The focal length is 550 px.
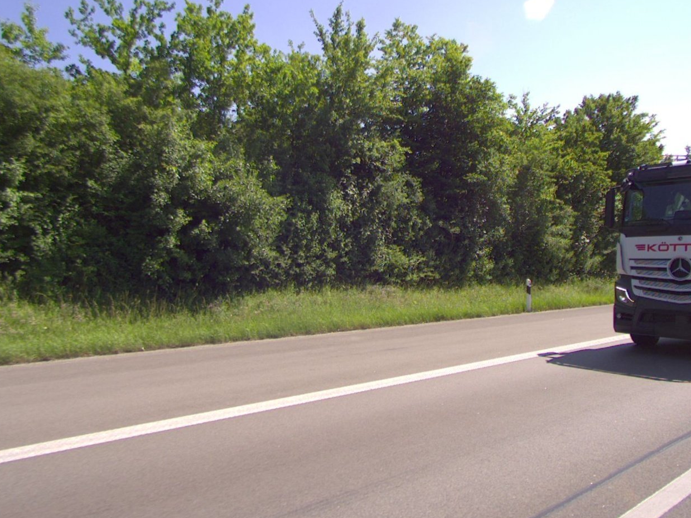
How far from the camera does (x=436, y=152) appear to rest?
21.4 m

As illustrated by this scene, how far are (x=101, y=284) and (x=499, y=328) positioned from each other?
9.34 meters

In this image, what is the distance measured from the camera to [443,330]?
1233 cm

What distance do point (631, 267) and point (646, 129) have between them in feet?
90.8

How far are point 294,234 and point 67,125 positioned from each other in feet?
21.9

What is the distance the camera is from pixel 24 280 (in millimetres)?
12000

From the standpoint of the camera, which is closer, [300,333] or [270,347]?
[270,347]

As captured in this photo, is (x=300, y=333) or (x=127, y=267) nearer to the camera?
(x=300, y=333)

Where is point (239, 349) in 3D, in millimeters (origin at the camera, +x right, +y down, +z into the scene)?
(-1857, 1527, 9696)

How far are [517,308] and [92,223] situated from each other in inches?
490

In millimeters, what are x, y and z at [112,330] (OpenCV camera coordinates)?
(-4146, 1220, 9806)

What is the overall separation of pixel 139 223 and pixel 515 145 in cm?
1820

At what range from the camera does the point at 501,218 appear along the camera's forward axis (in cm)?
2430

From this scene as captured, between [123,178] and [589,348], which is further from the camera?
[123,178]

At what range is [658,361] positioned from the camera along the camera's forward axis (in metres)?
8.52

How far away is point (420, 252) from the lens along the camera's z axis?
20.1m

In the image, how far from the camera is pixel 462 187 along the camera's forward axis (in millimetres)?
26897

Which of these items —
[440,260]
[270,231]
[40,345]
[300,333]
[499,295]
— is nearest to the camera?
[40,345]

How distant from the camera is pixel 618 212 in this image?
10.4 m

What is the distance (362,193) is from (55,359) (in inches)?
447

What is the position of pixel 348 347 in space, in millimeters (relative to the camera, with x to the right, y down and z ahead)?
(63, 1522, 9911)

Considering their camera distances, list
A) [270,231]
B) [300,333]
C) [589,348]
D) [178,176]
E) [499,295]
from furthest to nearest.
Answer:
1. [499,295]
2. [270,231]
3. [178,176]
4. [300,333]
5. [589,348]

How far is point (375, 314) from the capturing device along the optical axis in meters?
13.9
